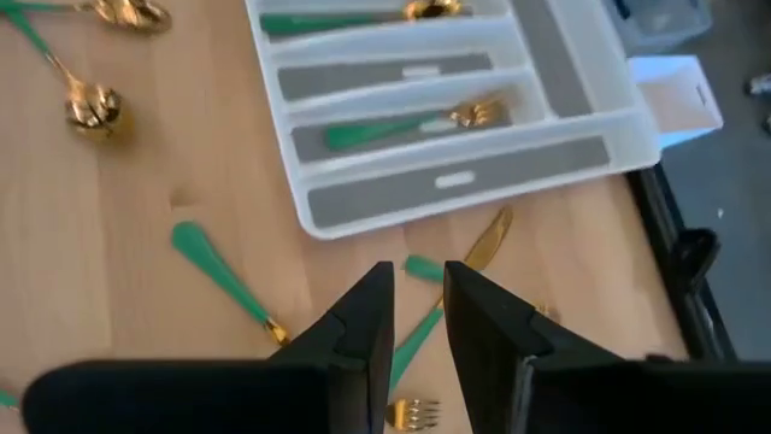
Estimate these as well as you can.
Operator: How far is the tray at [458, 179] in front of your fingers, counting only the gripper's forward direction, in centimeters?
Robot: The fingertips would draw level with the tray at [458, 179] after a forward move of 27.6 cm.
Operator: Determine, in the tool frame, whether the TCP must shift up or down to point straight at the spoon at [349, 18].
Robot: For pointing at the spoon at [349, 18], the required vertical shift in the gripper's frame is up.
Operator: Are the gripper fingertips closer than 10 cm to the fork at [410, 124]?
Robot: Nope.
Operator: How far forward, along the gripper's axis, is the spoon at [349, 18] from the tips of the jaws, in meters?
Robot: Ignoring sideways offset, the spoon at [349, 18] is ahead of the fingertips along the approach axis by 0.339 m.
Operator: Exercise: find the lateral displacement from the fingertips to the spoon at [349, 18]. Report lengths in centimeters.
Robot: With respect to the gripper tips, the lateral displacement of the spoon at [349, 18] is 4.6 cm to the left.
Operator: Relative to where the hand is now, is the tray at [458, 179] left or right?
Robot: Relative to the end effector, the tray at [458, 179] falls on the right.
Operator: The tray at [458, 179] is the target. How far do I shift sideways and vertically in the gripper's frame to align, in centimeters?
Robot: The sideways and vertical offset from the gripper's axis to the tray at [458, 179] is 6.1 cm to the right and 4.4 cm down.
